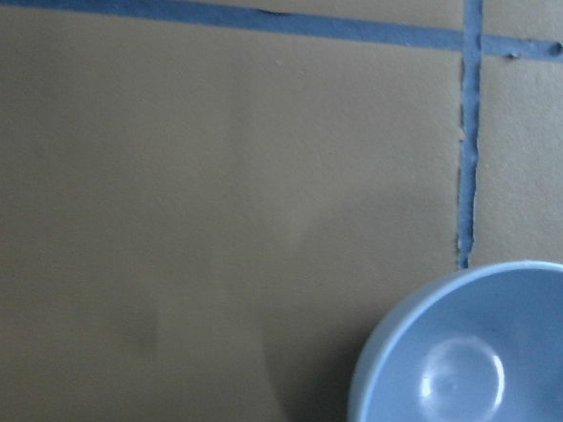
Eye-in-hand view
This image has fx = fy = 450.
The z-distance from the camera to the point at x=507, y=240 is 223 mm.
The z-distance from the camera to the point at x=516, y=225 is 224 mm.
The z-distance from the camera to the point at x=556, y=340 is 194 mm.
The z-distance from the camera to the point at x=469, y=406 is 205 mm.
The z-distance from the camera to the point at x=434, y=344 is 201 mm.
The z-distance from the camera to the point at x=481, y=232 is 221 mm.
